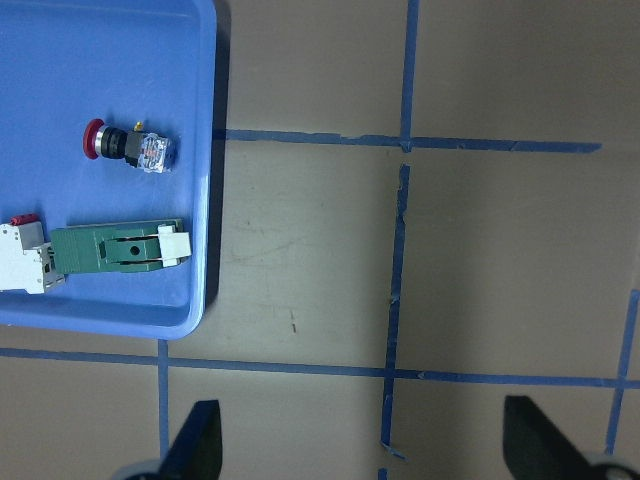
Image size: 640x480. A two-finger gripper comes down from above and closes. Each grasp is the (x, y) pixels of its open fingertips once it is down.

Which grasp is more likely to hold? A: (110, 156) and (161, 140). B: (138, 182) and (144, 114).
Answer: B

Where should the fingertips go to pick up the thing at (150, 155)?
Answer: [[132, 175], [139, 119]]

